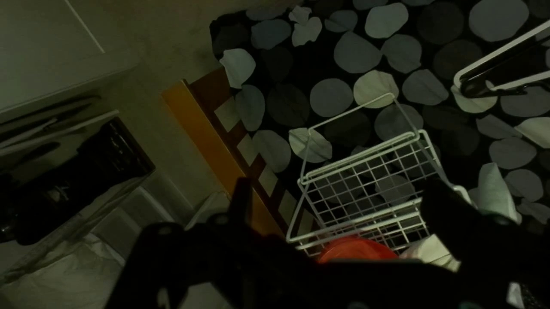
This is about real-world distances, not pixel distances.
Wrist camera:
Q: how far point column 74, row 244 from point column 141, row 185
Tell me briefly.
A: My estimate is 0.5 metres.
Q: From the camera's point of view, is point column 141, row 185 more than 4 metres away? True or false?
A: False
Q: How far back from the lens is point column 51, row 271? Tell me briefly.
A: I'd estimate 1.3 metres.
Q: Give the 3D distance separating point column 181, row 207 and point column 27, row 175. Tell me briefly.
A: Close to 0.8 metres.
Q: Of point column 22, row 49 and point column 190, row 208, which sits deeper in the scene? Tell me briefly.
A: Point column 190, row 208.
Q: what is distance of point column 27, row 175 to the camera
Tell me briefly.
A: 1.6 metres.
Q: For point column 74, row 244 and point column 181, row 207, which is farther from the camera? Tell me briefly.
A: Point column 181, row 207.
